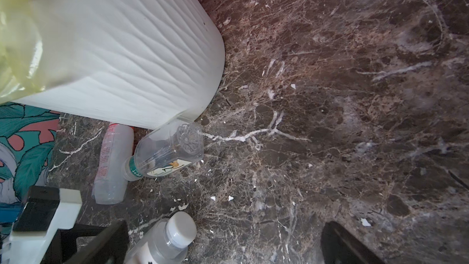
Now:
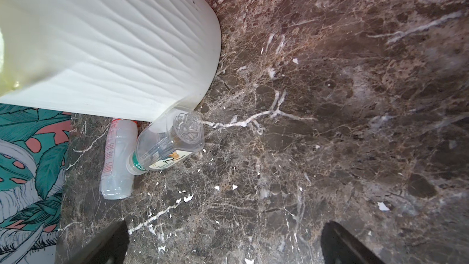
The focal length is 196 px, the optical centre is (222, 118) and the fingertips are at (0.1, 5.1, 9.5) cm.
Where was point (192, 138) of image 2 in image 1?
[192, 149]
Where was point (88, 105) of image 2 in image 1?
[97, 110]
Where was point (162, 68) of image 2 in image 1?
[172, 81]
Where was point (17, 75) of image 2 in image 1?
[43, 79]
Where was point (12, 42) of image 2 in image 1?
[47, 50]
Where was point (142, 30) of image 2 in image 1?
[159, 47]
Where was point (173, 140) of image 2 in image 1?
[175, 149]
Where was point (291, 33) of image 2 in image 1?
[291, 61]
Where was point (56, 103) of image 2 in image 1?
[67, 106]
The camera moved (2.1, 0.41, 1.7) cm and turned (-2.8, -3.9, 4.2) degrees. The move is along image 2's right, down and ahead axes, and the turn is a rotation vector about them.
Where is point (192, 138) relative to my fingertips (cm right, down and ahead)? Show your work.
Match in image 1: (192, 149)
Lens distortion: small
With the camera's turn undone = (192, 149) rotated by (2.8, 3.9, -4.2) degrees = (208, 141)
Disparity in x = 208 - 192 = 16 px
Pixels from centre = 208 - 222 = -14 px
Depth = (focal length * move right - pixels from centre * move ahead) / disparity = (196 * 2.1 - (-14) * 1.7) / 16 = (411.6 - (-23.8)) / 16 = 435.4 / 16 = 27.2 cm
Right of the camera ~ -4.2 cm
Down from the camera ~ 2.6 cm
From the fingertips = (right, down, depth) - fingertips = (-4.2, 2.6, 27.2) - (0.1, 5.1, 9.5) = (-4.3, -2.5, 17.7) cm
Between the fingers? no
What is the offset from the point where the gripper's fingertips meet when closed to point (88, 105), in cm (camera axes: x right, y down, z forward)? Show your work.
Match in image 1: (97, 110)
Lens distortion: small
With the camera's turn undone = (97, 110) rotated by (2.8, 3.9, -4.2) degrees = (114, 109)
Disparity in x = 114 - 88 = 26 px
Pixels from centre = 114 - 222 = -108 px
Depth = (focal length * move right - pixels from centre * move ahead) / disparity = (196 * 2.1 - (-108) * 1.7) / 26 = (411.6 - (-183.6)) / 26 = 595.2 / 26 = 22.9 cm
Right of the camera = (x - centre x) * depth / focal length = (88 - 222) * 22.9 / 196 = -15.7 cm
Down from the camera = (y - centre y) * depth / focal length = (105 - 118) * 22.9 / 196 = -1.5 cm
From the fingertips = (right, down, depth) - fingertips = (-15.7, -1.5, 22.9) - (0.1, 5.1, 9.5) = (-15.8, -6.6, 13.4) cm
Between the fingers? no
